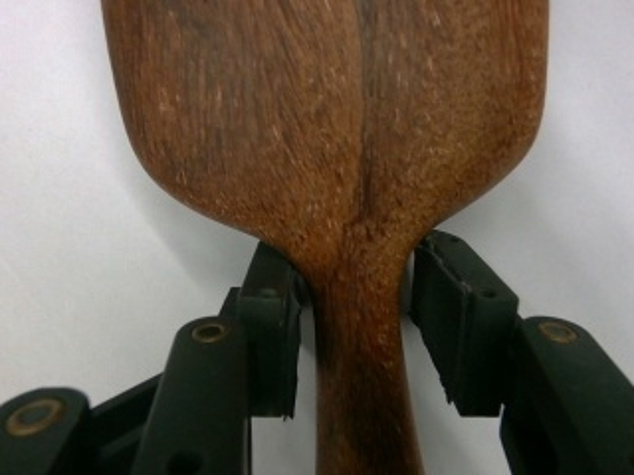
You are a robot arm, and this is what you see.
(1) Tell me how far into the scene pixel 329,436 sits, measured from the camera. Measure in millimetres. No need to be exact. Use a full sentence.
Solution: Pixel 329,436 has a depth from the camera of 80 millimeters.
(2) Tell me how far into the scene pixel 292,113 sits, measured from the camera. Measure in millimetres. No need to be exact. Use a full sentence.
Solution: Pixel 292,113 has a depth from the camera of 73 millimeters.
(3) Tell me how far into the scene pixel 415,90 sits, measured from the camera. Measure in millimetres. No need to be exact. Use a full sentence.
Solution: Pixel 415,90 has a depth from the camera of 72 millimeters.
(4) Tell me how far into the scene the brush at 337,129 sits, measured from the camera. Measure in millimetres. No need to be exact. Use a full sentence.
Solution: The brush at 337,129 has a depth from the camera of 73 millimeters.
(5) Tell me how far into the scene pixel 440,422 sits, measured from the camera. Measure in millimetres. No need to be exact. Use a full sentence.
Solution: Pixel 440,422 has a depth from the camera of 111 millimeters.
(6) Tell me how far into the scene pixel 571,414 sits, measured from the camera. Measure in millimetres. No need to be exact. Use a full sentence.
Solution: Pixel 571,414 has a depth from the camera of 51 millimeters.
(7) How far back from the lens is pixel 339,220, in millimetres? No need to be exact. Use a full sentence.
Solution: The distance from the camera to pixel 339,220 is 77 millimeters.
